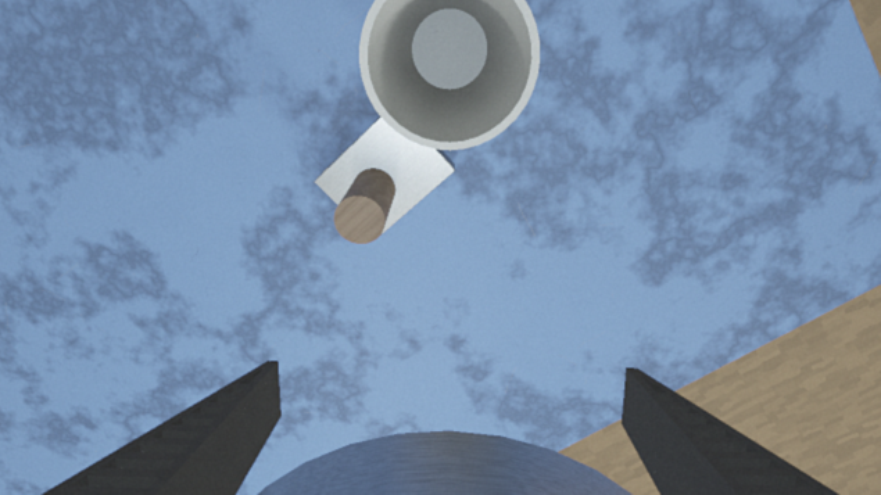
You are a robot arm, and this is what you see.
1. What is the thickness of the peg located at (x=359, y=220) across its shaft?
1.0 in
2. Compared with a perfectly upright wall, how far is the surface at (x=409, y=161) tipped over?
90°
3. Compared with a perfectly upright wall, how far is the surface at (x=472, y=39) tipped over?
90°
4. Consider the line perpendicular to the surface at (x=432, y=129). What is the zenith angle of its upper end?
84°
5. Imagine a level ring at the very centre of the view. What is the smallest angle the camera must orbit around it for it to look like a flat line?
66°
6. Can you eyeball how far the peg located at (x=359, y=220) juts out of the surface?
2.1 in
